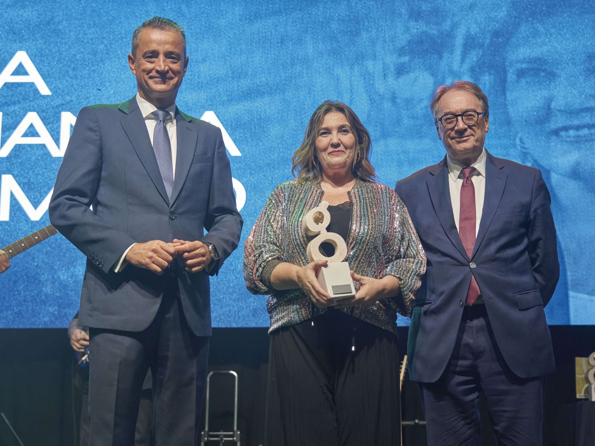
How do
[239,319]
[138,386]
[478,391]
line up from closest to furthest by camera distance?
1. [138,386]
2. [478,391]
3. [239,319]

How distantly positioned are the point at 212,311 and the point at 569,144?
2122 millimetres

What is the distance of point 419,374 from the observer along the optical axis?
7.34 ft

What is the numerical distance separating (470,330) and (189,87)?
6.87ft

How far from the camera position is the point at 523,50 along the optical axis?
346 cm

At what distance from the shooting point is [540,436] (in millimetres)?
2177

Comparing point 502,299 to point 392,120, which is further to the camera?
point 392,120

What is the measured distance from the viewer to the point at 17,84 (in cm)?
355

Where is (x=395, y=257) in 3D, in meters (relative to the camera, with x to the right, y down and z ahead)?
(0.33, 0.12, 2.14)

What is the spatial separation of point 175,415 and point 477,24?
2.68 metres

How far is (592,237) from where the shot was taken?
3.32 m

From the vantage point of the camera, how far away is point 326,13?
140 inches

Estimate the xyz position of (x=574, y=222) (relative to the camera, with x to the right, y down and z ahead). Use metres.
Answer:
(1.48, 0.00, 3.36)

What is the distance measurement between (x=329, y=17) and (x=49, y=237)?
1.96 meters

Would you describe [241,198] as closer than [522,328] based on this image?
No

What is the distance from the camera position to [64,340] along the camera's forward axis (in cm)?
401

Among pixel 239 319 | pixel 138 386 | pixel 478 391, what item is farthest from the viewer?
pixel 239 319

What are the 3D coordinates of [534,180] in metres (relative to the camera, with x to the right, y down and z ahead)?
(0.90, -0.16, 2.39)

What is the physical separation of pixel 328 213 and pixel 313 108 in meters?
1.62

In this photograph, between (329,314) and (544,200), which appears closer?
(329,314)

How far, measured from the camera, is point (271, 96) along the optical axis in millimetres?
3498

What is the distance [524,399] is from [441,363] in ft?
1.02

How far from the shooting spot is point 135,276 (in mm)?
1966
